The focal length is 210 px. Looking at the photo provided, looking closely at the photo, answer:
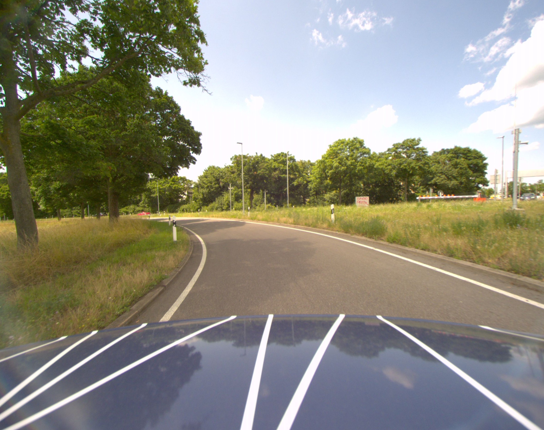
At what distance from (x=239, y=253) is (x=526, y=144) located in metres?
18.5

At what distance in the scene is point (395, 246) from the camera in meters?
6.50

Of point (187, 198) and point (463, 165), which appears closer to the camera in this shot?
point (463, 165)

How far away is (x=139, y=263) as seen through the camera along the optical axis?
641 cm

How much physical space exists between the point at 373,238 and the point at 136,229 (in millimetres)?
12759

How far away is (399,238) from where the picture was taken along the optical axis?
6896 mm

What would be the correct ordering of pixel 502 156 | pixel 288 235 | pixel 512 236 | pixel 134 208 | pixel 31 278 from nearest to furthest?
pixel 31 278 < pixel 512 236 < pixel 288 235 < pixel 502 156 < pixel 134 208

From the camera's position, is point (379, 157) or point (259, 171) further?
point (379, 157)

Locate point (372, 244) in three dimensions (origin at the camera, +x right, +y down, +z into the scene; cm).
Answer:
(344, 102, 726)

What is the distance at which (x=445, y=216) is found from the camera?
474 inches

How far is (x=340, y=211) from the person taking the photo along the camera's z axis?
67.9 feet

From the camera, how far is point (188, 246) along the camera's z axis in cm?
901

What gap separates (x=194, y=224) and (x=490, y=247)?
21205 millimetres

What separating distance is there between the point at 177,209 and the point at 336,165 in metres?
47.5

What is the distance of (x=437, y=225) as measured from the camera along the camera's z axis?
24.8ft

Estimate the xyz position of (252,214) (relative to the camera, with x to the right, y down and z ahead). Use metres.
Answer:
(-2.29, -0.07, 24.68)

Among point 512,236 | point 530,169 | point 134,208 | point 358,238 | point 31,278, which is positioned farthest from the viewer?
point 134,208

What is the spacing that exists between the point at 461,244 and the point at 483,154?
5777 centimetres

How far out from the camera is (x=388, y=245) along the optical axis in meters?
6.65

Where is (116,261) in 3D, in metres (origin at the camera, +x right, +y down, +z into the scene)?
(-4.74, 1.42, 6.45)

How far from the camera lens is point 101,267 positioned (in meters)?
5.80

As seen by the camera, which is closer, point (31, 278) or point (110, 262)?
point (31, 278)

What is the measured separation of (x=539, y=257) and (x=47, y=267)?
10572 mm
